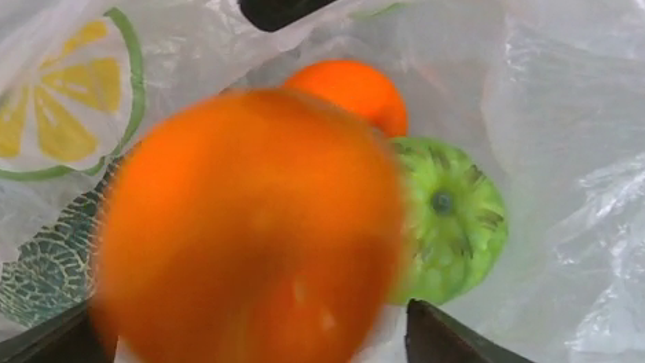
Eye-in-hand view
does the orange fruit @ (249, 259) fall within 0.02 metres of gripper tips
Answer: No.
